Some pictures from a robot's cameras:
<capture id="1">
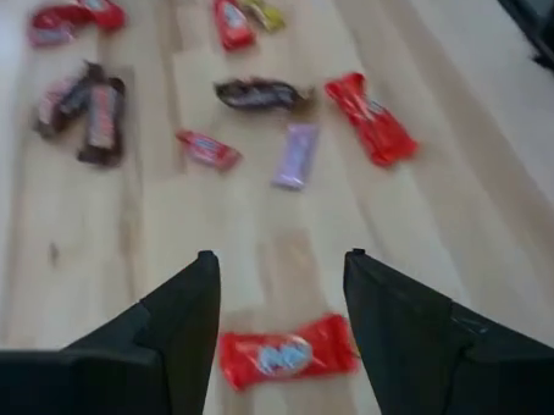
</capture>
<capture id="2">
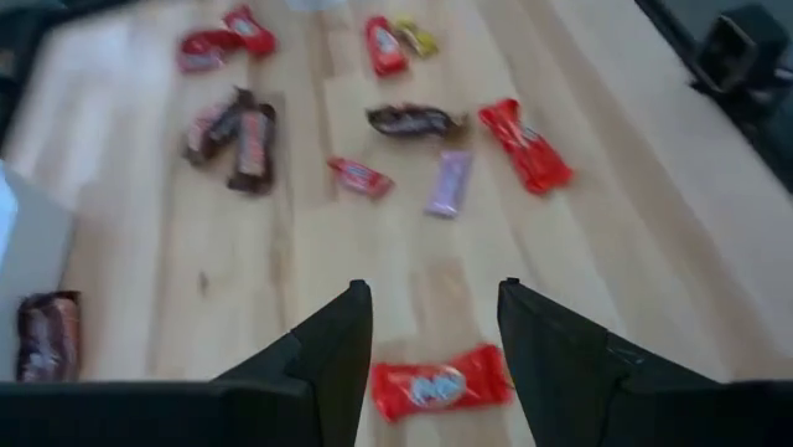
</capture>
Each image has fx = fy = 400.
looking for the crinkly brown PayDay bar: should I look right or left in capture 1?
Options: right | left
left
